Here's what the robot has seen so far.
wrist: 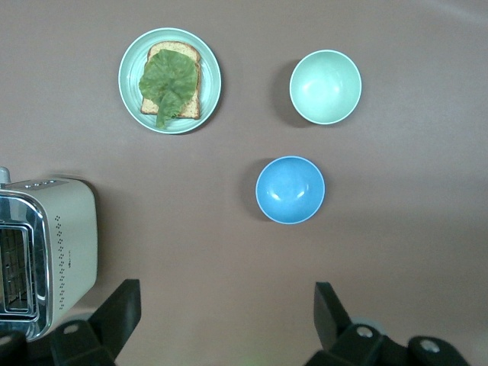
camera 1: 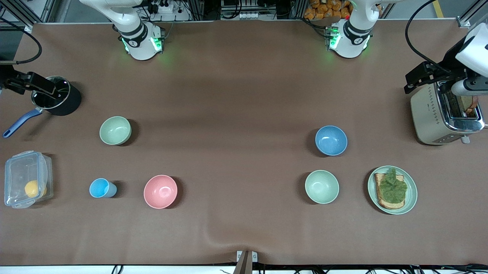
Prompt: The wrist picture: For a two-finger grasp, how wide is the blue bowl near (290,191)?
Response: 13.7 cm or so.

